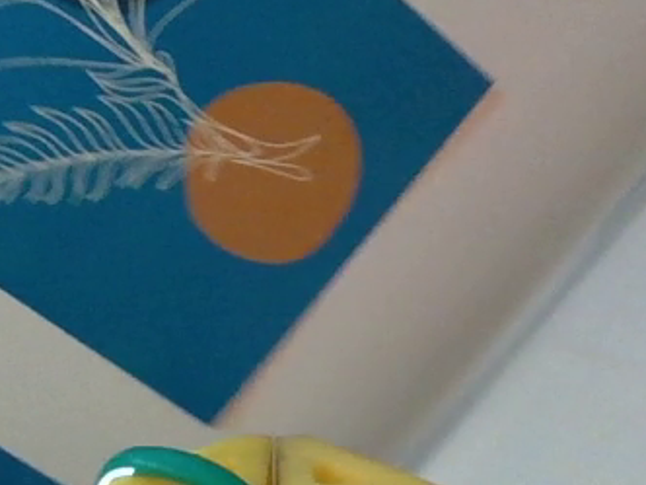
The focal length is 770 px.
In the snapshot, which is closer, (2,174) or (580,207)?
(2,174)

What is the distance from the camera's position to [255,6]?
632mm

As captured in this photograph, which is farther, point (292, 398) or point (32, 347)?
point (292, 398)

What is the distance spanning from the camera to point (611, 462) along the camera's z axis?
1.695 ft

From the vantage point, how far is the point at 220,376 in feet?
2.321

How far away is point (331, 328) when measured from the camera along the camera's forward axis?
2.364 ft

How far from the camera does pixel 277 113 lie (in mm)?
658

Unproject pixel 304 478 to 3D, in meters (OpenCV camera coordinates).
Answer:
(-0.002, 0.024, 0.080)

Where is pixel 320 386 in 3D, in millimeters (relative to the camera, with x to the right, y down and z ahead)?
(-4, 135, 734)

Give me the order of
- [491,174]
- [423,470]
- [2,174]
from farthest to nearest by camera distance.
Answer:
[491,174], [423,470], [2,174]

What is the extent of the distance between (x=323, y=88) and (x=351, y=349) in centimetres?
24.5

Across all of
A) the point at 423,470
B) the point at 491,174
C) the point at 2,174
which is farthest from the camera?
the point at 491,174

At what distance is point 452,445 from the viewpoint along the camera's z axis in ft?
2.131

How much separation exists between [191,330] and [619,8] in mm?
487

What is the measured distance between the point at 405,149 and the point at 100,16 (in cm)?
28.8

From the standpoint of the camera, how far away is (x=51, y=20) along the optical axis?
597mm

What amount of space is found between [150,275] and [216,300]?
0.064 m

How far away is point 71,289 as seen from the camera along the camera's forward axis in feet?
2.150

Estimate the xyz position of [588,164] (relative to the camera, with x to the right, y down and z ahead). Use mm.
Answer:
(250, -74, 738)

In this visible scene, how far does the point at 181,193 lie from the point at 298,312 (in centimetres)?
15.5

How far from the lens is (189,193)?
25.89 inches

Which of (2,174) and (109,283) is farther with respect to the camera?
(109,283)

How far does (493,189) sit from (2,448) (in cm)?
50.7
